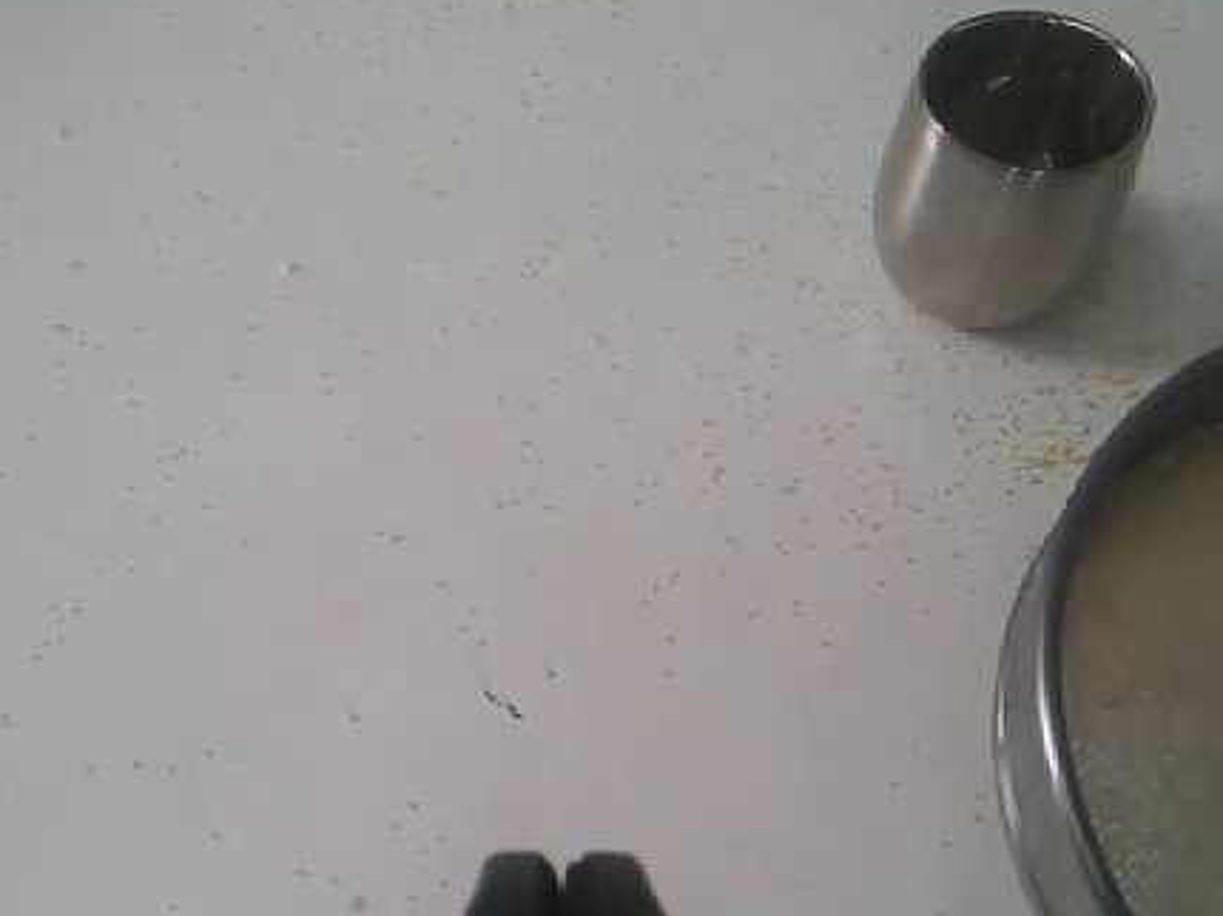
To blur out the small steel cup seen at 1039,140 for privacy, which half of the image can stay sharp, right or left?
left
Which side of the photo is the sieve seen at 1221,718 on, right or left?
right
